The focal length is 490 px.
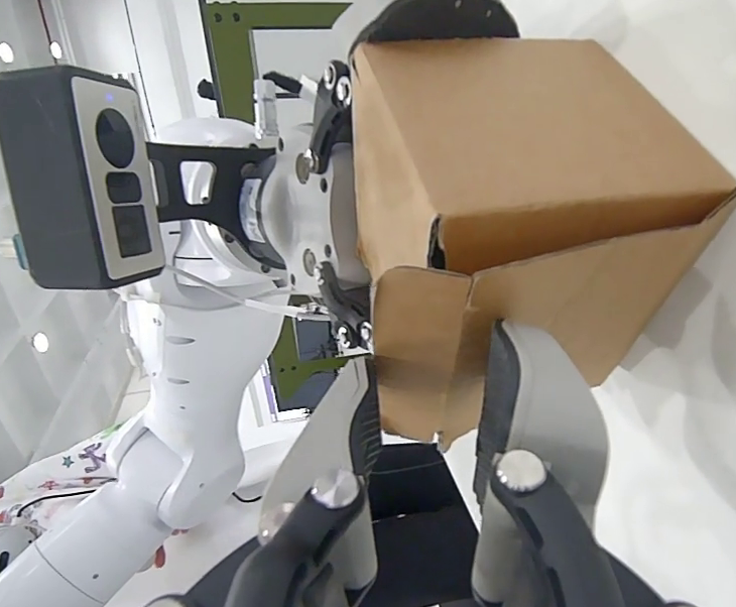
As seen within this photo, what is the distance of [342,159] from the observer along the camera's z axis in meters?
0.186

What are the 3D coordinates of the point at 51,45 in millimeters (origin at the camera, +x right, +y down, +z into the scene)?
(-3980, -3246, 6756)

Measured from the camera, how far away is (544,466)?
0.078 metres

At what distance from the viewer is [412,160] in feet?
0.369

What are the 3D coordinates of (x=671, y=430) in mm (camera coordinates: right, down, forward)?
(100, 41, 140)

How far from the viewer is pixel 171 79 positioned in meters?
6.615

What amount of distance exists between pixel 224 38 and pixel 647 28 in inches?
28.59

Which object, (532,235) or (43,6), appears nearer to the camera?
(532,235)

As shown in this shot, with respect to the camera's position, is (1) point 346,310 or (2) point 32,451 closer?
(1) point 346,310

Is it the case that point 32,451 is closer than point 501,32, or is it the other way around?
point 501,32

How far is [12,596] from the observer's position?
0.426 meters

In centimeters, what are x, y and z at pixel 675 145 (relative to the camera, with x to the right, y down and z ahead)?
(8.0, -4.3, 11.8)

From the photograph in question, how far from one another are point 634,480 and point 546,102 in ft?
0.452

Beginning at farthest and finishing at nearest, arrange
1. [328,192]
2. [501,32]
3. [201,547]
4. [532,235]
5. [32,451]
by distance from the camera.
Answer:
1. [32,451]
2. [201,547]
3. [328,192]
4. [501,32]
5. [532,235]

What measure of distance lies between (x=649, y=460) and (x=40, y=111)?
22.8 centimetres

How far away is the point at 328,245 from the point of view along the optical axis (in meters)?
0.195

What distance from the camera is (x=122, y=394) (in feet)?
22.120

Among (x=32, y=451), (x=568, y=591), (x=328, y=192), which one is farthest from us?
(x=32, y=451)

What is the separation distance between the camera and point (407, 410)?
0.449ft

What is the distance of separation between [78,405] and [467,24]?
7198 mm

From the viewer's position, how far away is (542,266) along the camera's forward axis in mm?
105

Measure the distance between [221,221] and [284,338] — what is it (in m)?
0.741

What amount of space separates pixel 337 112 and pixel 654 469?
0.170 metres
